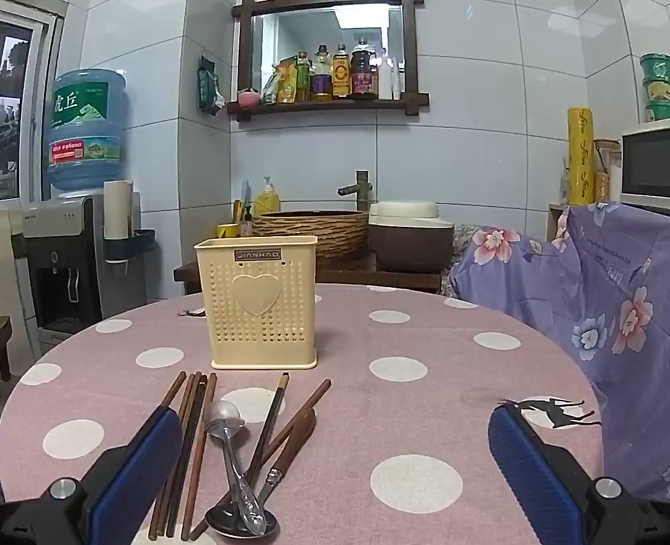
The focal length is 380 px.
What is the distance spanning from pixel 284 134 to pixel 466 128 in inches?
28.16

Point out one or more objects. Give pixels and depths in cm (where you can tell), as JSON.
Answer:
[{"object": "round pink polka-dot table", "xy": [446, 395], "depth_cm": 38.8}, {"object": "brown-handled utensil", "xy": [294, 447], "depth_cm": 29.6}, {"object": "microwave", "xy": [669, 165]}, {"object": "cream perforated utensil holder", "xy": [261, 302], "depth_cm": 43.9}]

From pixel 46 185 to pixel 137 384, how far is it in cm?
112.1

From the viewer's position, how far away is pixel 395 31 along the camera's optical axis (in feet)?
4.271

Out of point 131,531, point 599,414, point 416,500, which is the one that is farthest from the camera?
point 599,414

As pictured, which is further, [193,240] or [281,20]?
[281,20]

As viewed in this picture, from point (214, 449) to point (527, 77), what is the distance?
1.606 metres

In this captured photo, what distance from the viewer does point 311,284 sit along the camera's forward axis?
441 millimetres

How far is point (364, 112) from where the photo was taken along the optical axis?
138.9 cm

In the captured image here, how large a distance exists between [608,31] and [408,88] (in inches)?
34.01

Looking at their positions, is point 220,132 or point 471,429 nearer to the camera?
point 471,429

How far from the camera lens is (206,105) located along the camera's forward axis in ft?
3.900

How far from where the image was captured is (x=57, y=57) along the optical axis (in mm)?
974

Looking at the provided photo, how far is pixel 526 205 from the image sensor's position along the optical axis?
1362 millimetres

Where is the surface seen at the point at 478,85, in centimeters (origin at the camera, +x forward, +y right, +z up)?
(129.4, 55.8, 74.3)

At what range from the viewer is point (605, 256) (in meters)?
0.890

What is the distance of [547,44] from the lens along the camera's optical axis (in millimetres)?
1194

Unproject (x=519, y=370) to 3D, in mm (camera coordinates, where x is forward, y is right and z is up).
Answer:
(434, 235, -122)
